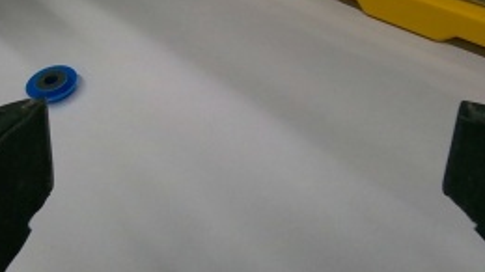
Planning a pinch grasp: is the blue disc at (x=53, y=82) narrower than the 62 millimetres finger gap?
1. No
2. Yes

2

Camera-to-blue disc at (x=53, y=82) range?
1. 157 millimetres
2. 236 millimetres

2

